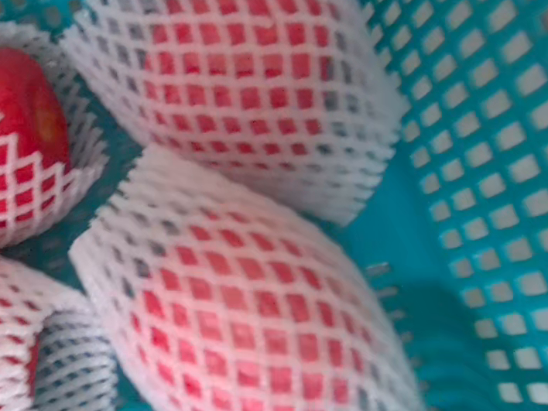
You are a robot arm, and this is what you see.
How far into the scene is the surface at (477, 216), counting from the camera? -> Somewhere near 22.0cm.
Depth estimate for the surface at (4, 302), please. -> Maybe 15.5cm.
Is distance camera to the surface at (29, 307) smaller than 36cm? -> Yes
